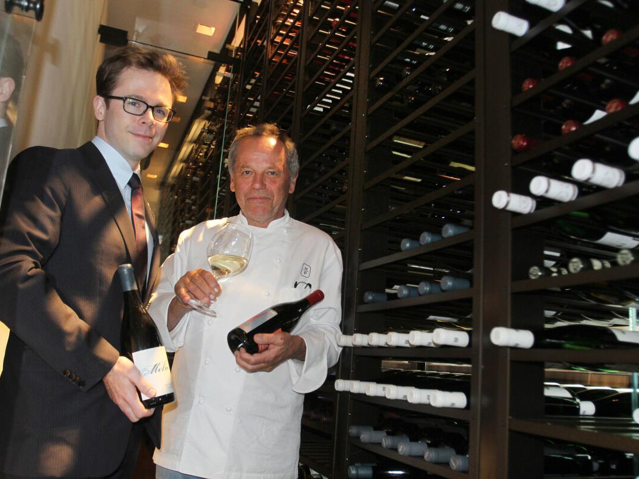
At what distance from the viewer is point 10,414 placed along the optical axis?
117 centimetres

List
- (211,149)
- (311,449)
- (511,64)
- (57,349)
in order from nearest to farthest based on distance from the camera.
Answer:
(57,349) < (511,64) < (311,449) < (211,149)

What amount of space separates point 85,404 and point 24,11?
2.59ft

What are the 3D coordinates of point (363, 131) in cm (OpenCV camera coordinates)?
(16, -40, 210)

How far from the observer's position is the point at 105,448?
1230 mm

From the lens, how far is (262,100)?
140 inches

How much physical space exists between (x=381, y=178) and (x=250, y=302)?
0.61 meters

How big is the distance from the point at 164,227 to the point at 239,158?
284cm

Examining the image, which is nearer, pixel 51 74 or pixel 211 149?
pixel 51 74

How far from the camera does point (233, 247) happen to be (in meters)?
1.52

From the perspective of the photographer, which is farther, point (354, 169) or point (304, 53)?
point (304, 53)

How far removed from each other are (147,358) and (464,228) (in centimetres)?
88

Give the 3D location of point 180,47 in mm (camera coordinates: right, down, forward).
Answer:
(-1083, -1500, 4379)

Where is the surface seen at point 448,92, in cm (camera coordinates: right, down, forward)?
(36, -41, 160)

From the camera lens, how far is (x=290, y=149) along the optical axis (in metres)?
1.98

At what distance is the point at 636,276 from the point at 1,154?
3.61 feet

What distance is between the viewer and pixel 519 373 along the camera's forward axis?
1.28m

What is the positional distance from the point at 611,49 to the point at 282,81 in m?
2.44

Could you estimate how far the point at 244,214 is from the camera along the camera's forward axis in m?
2.05

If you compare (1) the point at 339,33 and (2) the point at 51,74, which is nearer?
(2) the point at 51,74

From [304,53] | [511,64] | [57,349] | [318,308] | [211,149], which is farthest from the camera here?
[211,149]

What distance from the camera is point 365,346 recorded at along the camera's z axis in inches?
76.8

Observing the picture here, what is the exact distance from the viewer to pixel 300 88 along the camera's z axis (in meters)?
2.81
